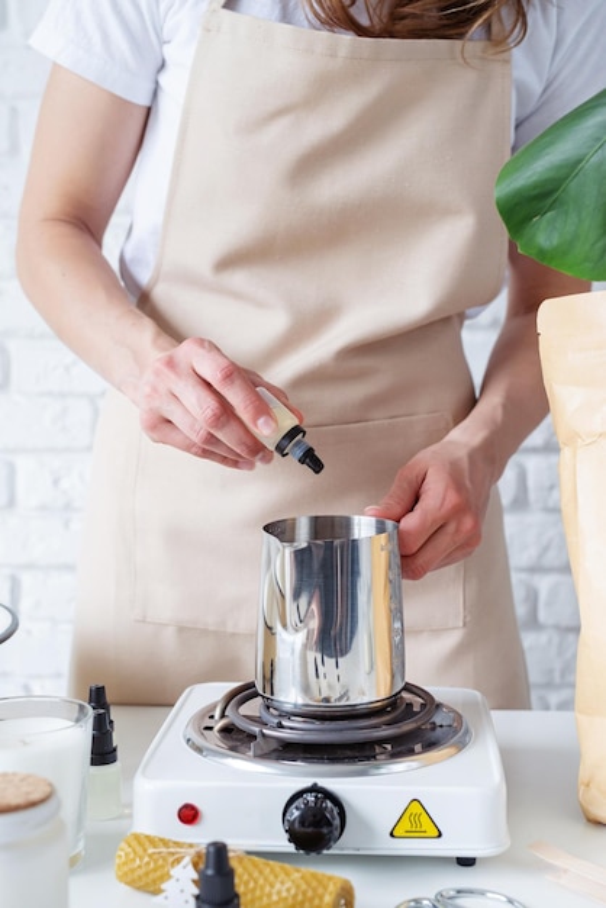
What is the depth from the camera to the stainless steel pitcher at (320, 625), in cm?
78.1
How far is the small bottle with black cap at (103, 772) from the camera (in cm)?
81.8
